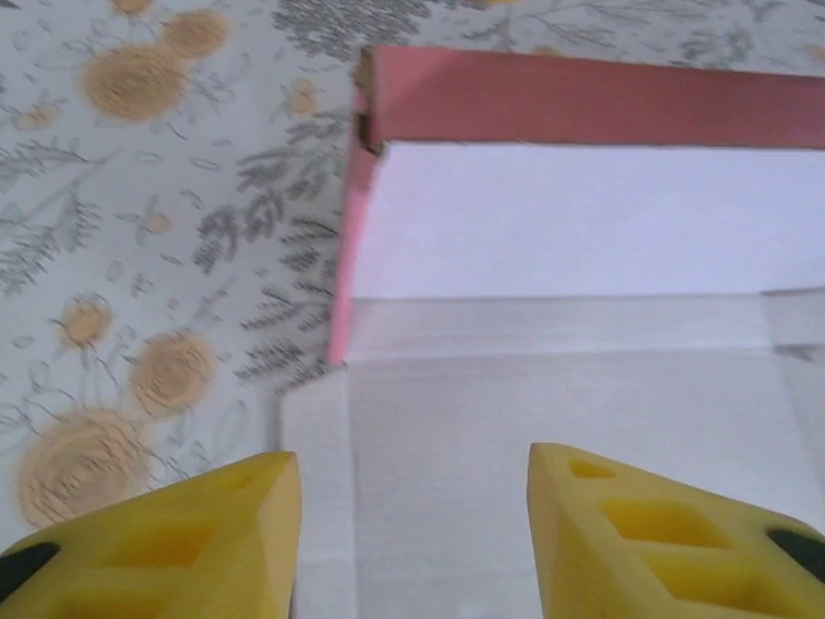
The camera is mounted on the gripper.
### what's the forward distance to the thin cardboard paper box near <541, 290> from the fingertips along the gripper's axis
144 mm

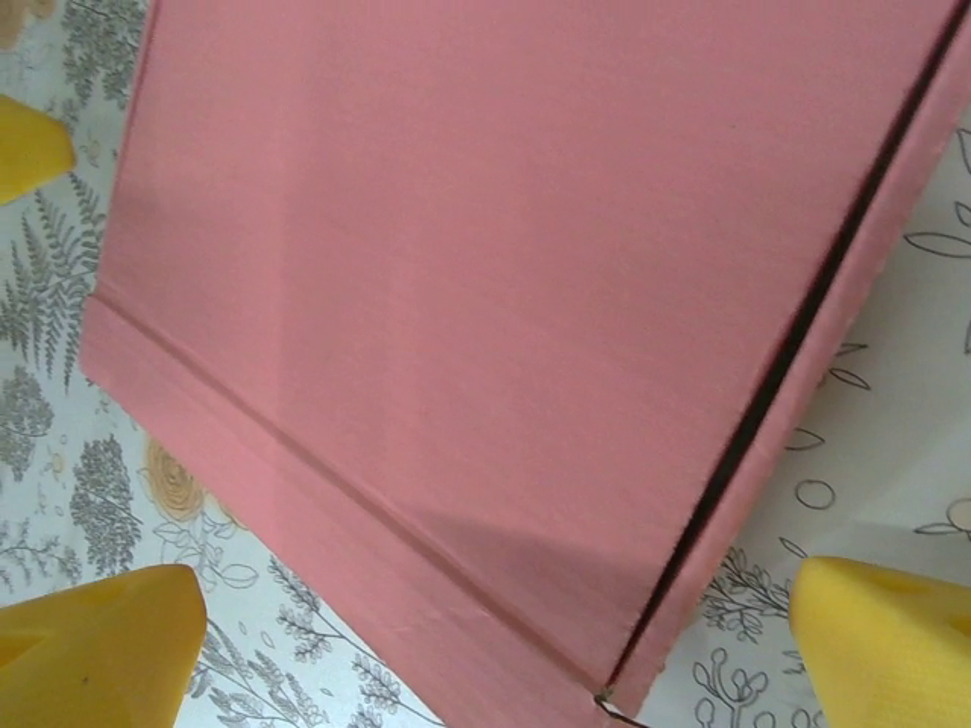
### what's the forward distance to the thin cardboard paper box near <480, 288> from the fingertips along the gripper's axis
39 mm

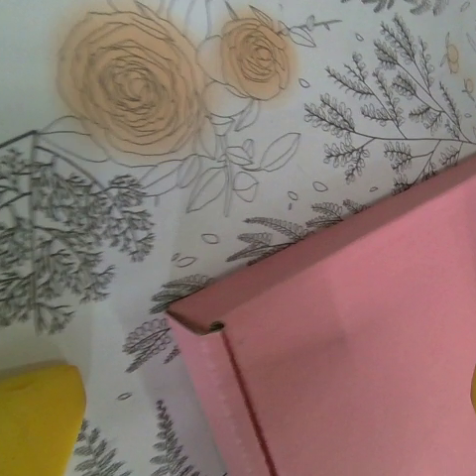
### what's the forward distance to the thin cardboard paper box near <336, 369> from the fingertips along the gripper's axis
13 mm

